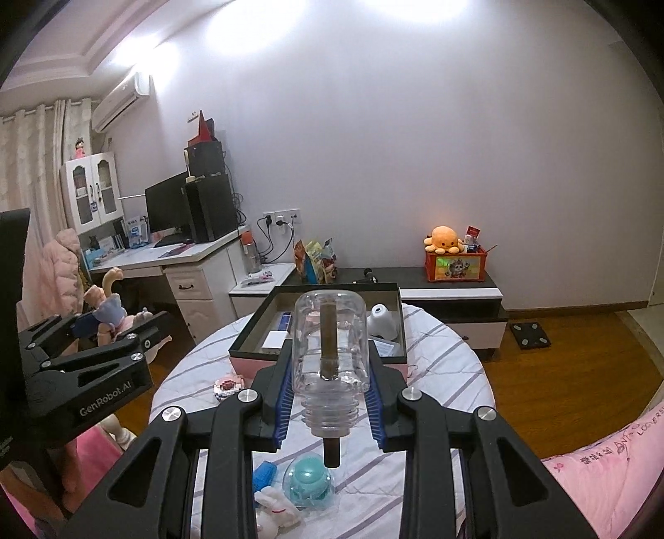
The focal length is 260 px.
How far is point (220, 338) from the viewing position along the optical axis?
0.516 metres

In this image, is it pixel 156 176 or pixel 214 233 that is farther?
pixel 156 176

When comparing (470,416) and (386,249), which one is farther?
(386,249)

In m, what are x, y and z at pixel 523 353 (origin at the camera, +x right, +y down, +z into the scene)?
(1.159, 0.409, 1.141)

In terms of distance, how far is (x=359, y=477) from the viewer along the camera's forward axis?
228 millimetres

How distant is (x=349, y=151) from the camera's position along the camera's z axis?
4.194ft

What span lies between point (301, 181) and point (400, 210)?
1.948ft

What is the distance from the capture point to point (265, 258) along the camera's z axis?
167.8cm

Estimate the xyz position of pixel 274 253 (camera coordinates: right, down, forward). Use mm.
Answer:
(-340, -205, 1645)

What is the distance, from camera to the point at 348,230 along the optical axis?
1.484 m

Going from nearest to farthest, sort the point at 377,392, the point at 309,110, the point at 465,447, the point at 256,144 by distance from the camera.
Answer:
the point at 465,447
the point at 377,392
the point at 309,110
the point at 256,144

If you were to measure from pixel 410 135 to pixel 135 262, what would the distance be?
1.806 metres

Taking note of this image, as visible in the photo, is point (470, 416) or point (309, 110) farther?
point (309, 110)

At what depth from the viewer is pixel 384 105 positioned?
111.2cm

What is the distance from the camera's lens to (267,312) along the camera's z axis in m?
0.538

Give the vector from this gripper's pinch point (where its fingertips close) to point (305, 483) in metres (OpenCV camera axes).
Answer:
(-0.024, 0.174, 0.081)

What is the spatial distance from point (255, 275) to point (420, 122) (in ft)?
4.309

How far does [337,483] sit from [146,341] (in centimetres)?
24.6

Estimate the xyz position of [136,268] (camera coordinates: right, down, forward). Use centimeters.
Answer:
(-121.4, -10.0, 130.1)

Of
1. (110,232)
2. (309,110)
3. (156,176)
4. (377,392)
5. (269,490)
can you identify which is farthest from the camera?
(110,232)

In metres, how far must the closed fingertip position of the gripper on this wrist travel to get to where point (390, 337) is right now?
0.336

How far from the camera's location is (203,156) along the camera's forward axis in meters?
1.186

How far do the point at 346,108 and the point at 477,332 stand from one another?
1.390 meters

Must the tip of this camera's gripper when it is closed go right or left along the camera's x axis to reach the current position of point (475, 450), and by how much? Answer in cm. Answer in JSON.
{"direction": "right", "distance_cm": 4.3}

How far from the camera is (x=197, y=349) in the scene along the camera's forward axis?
484 millimetres

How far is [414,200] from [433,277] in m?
0.444

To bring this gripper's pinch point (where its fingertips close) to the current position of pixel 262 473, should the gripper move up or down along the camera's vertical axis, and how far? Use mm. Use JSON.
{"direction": "down", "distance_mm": 183}
